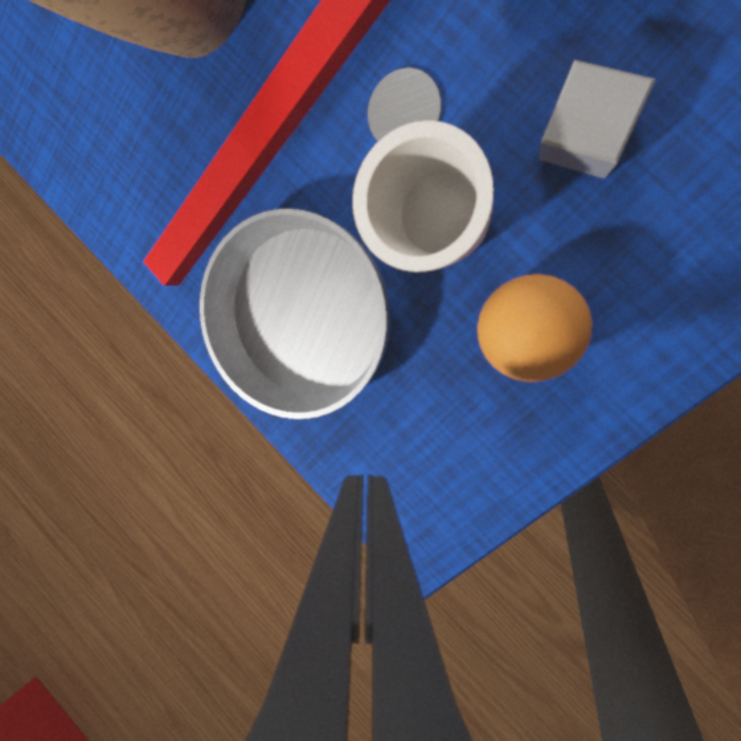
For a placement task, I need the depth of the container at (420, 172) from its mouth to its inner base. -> roughly 32mm
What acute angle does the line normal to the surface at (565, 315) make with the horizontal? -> roughly 54°
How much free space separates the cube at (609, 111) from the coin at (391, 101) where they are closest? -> roughly 36mm
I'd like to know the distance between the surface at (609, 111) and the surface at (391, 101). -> roughly 70mm
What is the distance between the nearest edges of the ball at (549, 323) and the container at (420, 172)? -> roughly 14mm
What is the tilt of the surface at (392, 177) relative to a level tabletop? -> roughly 86°
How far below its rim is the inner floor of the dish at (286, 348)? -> roughly 15mm
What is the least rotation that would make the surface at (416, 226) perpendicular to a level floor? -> roughly 90°
